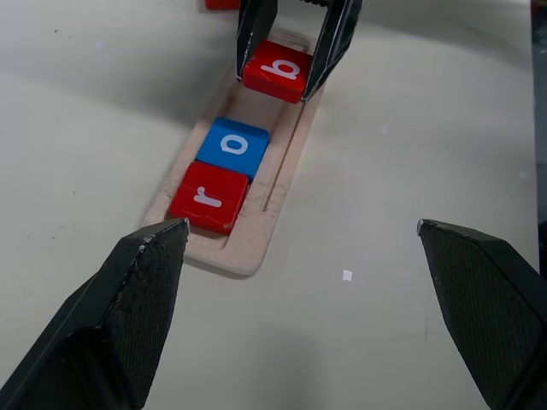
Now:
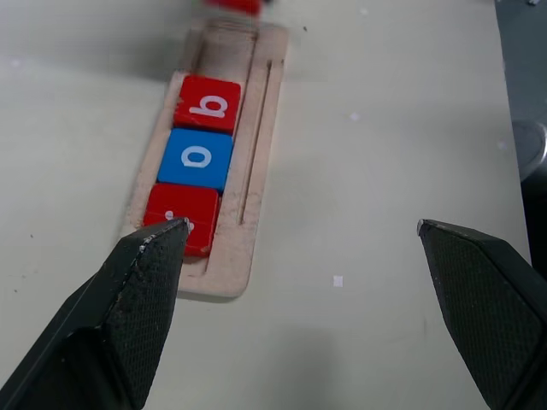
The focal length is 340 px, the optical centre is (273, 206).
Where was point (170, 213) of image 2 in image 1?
[202, 189]
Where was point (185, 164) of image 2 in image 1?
[223, 149]
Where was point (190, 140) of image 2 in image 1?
[230, 130]
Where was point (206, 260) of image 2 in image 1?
[226, 237]
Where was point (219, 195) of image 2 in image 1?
[248, 181]
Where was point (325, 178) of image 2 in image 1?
[349, 183]
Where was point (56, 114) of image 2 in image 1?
[118, 90]
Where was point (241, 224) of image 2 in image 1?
[264, 211]
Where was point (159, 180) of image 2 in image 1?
[197, 159]
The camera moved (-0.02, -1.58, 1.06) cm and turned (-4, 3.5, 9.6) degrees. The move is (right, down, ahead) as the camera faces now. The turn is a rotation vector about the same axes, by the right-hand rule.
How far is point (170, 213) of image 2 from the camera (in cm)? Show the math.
Match in image 1: (202, 189)
Lens distortion: small
With the camera's turn undone = (202, 189) rotated by (4, -3.5, -9.6) degrees = (176, 179)
Parallax in y = 179 − 213 = -34 px
Pixels from centre = 179 − 206 = -27 px
Depth = (focal length × move down − pixels from centre × move ahead) / parallax = (340 × (-1.58) − (-27) × 1.06) / (-34) = (-537.2 − (-28.62)) / (-34) = -508.58 / (-34) = 15.0 cm
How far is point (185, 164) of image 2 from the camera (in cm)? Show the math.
Match in image 1: (223, 149)
Lens distortion: small
With the camera's turn undone = (223, 149) rotated by (4, -3.5, -9.6) degrees = (190, 135)
Parallax in y = 135 − 164 = -29 px
Pixels from centre = 135 − 206 = -71 px
Depth = (focal length × move down − pixels from centre × move ahead) / parallax = (340 × (-1.58) − (-71) × 1.06) / (-29) = (-537.2 − (-75.26)) / (-29) = -461.94 / (-29) = 15.9 cm
